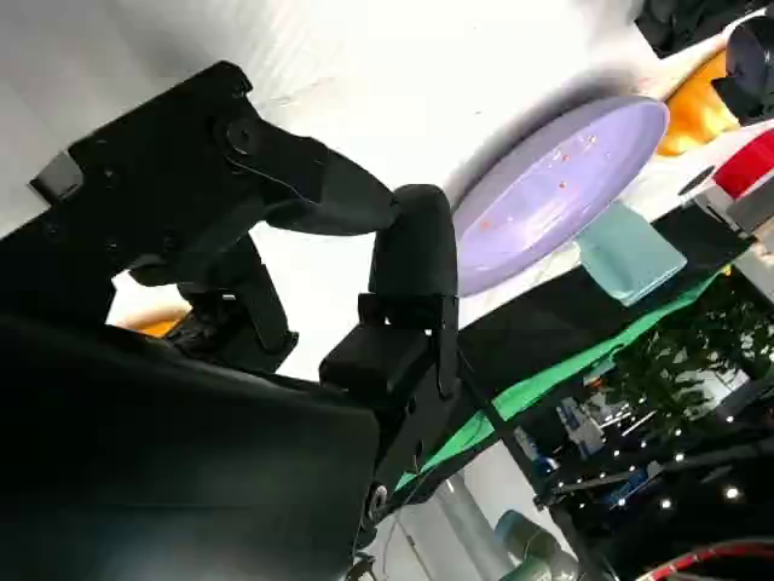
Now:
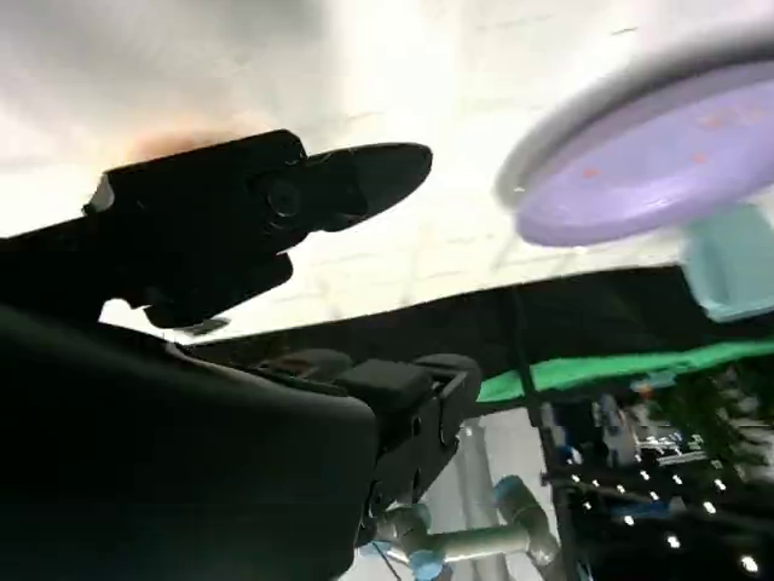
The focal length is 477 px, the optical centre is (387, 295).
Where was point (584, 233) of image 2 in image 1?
[499, 272]
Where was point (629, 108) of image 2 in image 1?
[501, 167]
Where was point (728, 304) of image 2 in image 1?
[633, 290]
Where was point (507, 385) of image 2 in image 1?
[477, 428]
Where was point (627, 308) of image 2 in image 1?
[554, 316]
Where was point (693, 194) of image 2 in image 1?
[573, 211]
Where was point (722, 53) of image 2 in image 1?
[554, 107]
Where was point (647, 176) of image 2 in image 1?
[532, 209]
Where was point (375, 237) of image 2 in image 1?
[316, 342]
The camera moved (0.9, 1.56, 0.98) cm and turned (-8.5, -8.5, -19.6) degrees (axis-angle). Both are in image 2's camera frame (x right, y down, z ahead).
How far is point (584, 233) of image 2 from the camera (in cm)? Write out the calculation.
In image 1: (499, 272)
Lens distortion: small
Corrected for the turn = (499, 272) rotated by (8.5, 8.5, 19.6) degrees = (591, 253)
Shift in y = 253 - 233 = 20 px
Pixels from centre = 253 - 295 = -42 px
Depth = (focal length · move down - pixels from centre · move ahead) / shift = (477 · 1.56 - (-42) · 0.98) / 20 = (744.12 - (-41.16)) / 20 = 785.28 / 20 = 39.3 cm
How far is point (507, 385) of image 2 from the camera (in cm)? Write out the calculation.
In image 1: (477, 428)
Lens distortion: small
Corrected for the turn = (477, 428) rotated by (8.5, 8.5, 19.6) degrees = (508, 393)
Shift in y = 393 - 385 = 8 px, too small to triangulate
Estimated depth ≈ 93.4 cm
